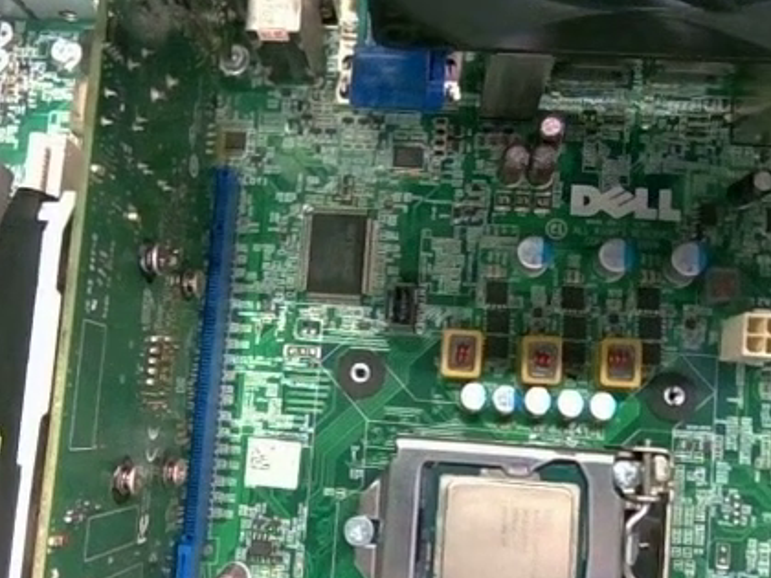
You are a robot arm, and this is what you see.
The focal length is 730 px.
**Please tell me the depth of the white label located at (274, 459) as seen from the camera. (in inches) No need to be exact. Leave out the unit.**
7

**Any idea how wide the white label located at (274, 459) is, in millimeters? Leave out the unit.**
13

